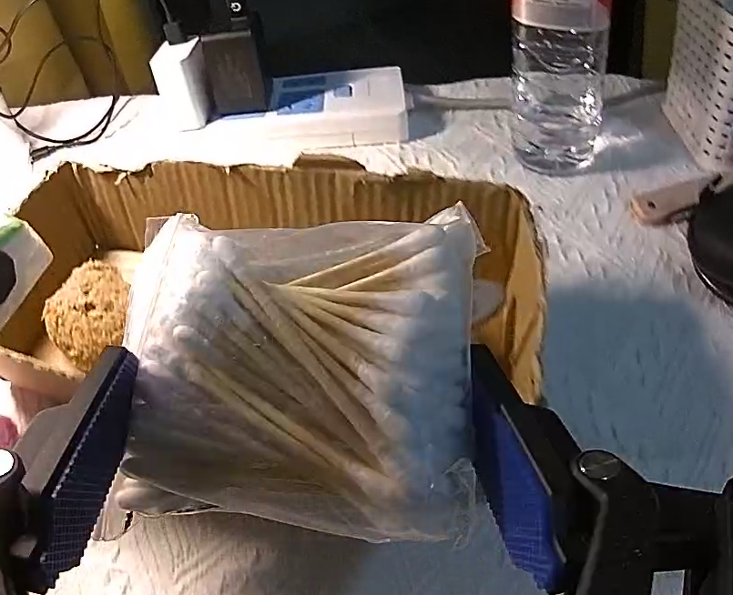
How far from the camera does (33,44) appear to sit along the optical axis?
48.5cm

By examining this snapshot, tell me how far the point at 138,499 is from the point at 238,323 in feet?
0.15

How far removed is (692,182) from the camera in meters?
0.32

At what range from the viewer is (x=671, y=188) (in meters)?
0.32

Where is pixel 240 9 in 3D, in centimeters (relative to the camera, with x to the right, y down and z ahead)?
(-8.4, -19.7, 34.3)

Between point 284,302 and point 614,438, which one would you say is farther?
point 614,438

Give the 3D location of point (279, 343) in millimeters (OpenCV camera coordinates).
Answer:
(-17, 9, 111)

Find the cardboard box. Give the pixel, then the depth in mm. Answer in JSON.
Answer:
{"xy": [285, 192], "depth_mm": 273}

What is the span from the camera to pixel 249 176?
27.1cm

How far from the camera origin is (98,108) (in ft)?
1.47

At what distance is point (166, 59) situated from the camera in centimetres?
34.2

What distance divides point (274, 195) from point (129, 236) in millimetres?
107

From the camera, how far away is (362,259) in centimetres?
11.8

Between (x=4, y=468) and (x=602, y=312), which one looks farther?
(x=602, y=312)

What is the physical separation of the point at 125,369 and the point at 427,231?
6.9cm

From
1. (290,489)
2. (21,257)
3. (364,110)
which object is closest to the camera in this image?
(290,489)

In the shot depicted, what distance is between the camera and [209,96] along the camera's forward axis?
1.236ft

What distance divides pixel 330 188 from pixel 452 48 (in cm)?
71.6
